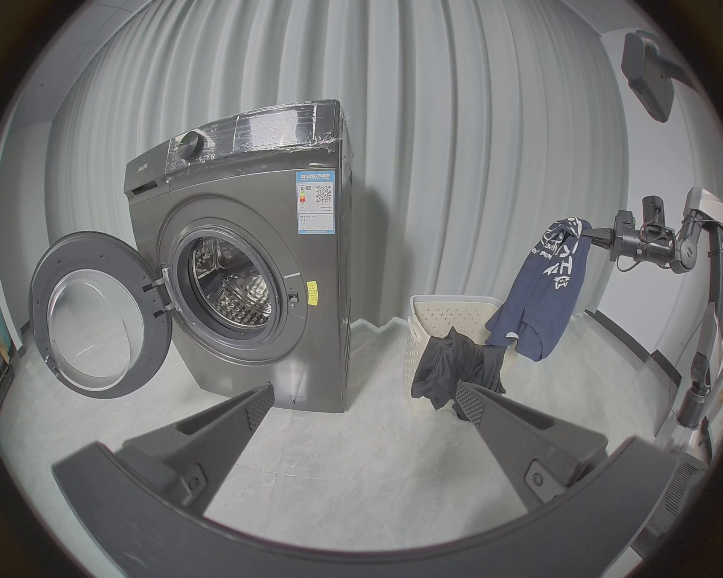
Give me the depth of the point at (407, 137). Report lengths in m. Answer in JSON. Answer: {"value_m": 0.702}
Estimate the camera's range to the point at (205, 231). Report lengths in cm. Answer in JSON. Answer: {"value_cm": 33.8}
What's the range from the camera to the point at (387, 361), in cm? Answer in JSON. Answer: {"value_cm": 84.9}
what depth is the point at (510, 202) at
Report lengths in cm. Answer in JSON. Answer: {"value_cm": 77.0}
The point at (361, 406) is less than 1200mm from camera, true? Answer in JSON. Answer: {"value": true}
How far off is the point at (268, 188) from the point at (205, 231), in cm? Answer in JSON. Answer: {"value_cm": 17.8}
